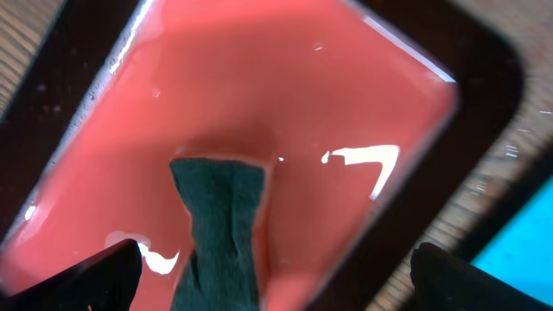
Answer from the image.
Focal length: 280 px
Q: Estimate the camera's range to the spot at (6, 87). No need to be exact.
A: approximately 17cm
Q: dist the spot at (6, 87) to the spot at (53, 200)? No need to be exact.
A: approximately 7cm
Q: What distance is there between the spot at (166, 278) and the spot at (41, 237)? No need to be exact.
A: approximately 8cm
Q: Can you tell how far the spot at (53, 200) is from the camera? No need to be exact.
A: approximately 17cm
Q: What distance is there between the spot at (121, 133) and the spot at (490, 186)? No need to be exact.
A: approximately 22cm
